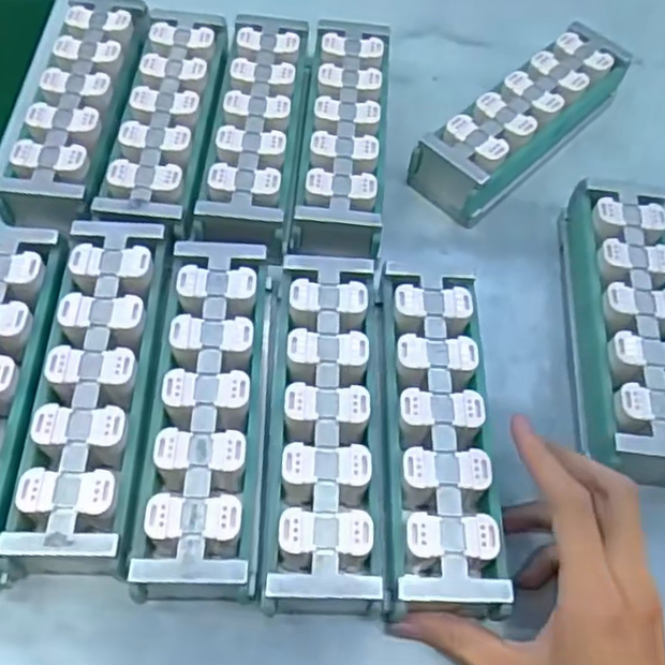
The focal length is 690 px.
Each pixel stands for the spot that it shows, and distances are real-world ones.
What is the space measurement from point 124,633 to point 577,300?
0.321 m

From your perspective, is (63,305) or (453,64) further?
(453,64)

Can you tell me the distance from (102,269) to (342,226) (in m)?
0.144

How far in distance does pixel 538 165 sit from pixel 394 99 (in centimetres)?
12.4

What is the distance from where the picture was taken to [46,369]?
0.357 m

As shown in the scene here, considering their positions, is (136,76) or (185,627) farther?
(136,76)

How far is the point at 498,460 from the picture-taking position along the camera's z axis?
400mm

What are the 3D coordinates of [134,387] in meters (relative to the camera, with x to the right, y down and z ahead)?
(-0.104, 0.029, 0.365)

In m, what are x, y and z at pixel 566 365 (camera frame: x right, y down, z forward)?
(0.148, 0.021, 0.440)

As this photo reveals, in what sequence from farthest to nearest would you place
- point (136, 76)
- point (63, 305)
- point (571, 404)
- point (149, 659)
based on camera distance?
point (136, 76)
point (571, 404)
point (63, 305)
point (149, 659)

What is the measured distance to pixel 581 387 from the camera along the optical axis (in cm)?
41.1

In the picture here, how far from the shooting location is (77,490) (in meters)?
0.328

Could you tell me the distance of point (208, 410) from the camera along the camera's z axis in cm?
35.4

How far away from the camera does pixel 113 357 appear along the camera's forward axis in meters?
0.362

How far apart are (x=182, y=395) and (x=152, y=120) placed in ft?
0.657

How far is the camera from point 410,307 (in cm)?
39.3

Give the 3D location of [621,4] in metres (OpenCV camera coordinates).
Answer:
(0.271, -0.307, 0.650)

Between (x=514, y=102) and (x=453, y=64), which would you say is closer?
(x=514, y=102)

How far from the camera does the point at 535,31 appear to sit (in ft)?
2.014

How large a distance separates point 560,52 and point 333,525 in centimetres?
40.1

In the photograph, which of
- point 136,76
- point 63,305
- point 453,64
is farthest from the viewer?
point 453,64

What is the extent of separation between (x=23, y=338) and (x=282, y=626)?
7.93 inches

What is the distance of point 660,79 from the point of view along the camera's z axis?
562 mm
